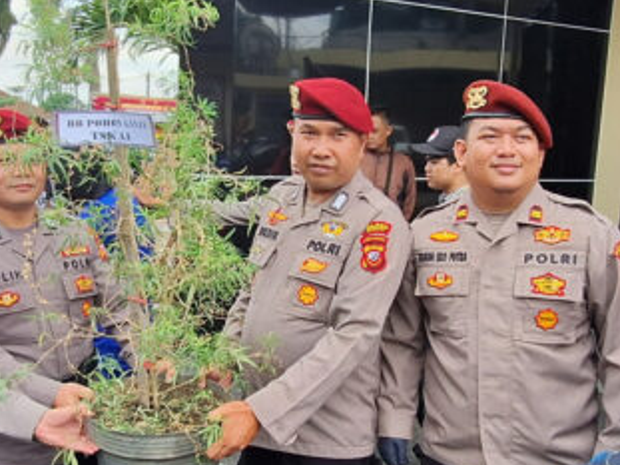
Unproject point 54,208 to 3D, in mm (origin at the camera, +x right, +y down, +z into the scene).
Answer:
(-649, -61, 1660)

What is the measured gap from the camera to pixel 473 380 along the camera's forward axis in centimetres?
204

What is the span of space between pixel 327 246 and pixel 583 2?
6003 millimetres

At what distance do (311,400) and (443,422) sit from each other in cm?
47

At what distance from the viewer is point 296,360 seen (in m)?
2.06

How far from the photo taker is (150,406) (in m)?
1.70

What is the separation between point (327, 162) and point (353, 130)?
0.12 m

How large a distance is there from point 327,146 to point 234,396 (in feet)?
2.63

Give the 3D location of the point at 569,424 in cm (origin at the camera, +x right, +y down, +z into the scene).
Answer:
(70, 52, 202)

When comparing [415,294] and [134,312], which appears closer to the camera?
[134,312]

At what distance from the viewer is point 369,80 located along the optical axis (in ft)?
18.3

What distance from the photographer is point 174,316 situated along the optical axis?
1.66 metres

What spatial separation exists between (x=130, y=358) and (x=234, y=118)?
10.9ft

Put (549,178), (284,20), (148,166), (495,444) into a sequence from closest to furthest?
(148,166), (495,444), (284,20), (549,178)

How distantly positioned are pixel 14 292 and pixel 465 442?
1.46 meters

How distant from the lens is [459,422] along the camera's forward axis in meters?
2.06

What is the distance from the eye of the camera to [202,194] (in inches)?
66.3

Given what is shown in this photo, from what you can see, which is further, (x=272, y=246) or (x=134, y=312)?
(x=272, y=246)

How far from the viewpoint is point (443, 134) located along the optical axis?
437 cm

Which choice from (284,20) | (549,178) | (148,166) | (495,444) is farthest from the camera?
(549,178)

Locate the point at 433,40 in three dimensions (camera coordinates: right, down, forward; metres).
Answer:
(1.01, -1.62, 5.90)

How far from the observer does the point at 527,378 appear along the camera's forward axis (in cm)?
201

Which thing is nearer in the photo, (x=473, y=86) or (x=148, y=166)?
(x=148, y=166)
